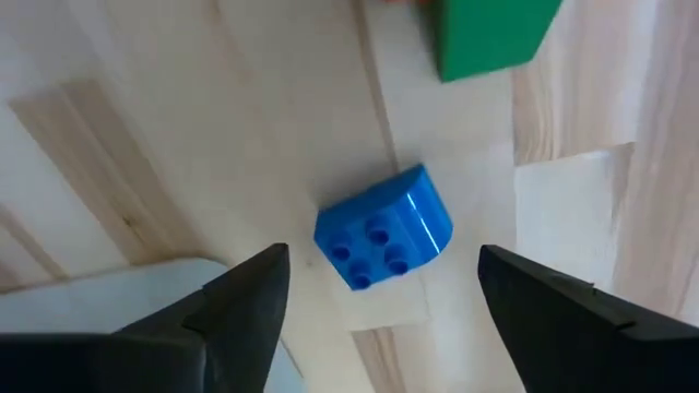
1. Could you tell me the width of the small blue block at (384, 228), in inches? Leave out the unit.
1.9
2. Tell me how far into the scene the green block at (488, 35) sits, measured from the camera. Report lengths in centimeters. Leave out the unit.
9.9
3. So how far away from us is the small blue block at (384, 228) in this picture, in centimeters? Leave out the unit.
12.8
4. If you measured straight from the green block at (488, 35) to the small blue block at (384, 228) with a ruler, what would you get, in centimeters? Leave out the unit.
6.9
